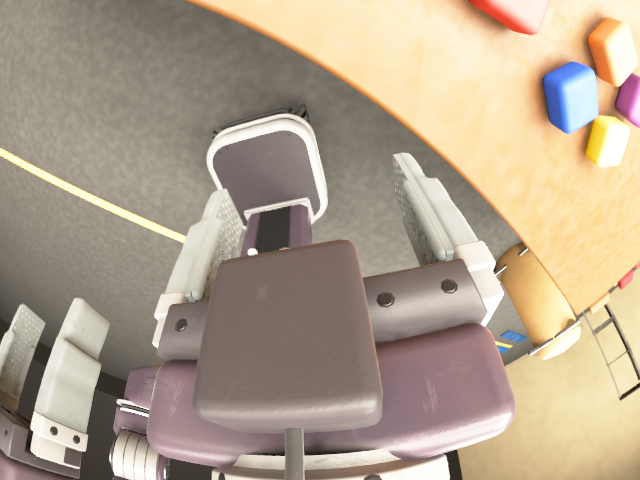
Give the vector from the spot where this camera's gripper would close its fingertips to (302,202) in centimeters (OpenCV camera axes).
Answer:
(-6.1, -11.3, 87.3)

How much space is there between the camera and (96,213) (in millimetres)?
1275

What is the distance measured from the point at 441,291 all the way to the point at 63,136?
5.584 feet

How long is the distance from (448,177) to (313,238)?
31.53 inches

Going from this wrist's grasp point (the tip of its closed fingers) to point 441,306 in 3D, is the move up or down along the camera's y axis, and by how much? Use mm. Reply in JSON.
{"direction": "down", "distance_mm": 46}

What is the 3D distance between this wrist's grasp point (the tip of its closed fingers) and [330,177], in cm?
113.7

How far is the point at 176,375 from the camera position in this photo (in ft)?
0.201

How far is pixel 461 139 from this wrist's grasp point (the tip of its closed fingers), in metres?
0.293

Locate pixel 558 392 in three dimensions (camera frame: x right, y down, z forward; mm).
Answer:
(4312, 2757, 3071)

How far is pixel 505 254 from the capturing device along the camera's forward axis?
1.713 metres

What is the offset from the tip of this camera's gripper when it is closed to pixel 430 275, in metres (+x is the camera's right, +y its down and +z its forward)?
(0.035, 0.039, -0.085)

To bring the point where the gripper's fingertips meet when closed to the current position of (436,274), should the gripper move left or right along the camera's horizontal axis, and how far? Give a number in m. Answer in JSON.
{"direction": "right", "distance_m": 0.037}

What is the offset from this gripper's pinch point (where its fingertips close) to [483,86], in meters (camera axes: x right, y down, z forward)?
(0.219, -0.173, 0.121)

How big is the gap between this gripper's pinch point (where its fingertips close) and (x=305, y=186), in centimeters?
86.3

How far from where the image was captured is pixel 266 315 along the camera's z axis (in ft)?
0.152

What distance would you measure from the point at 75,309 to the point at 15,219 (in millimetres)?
2516

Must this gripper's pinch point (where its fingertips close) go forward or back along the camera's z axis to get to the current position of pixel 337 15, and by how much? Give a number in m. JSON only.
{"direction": "forward", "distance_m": 0.069}

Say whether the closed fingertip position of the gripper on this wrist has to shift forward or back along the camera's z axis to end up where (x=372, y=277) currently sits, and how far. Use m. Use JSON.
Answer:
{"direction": "back", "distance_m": 0.081}

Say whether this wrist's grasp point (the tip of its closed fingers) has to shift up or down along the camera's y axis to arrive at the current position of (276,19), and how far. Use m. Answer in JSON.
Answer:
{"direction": "up", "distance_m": 0.206}

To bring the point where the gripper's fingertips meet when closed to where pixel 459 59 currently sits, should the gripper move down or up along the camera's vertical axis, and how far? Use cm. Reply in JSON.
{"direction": "up", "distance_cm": 19.2}
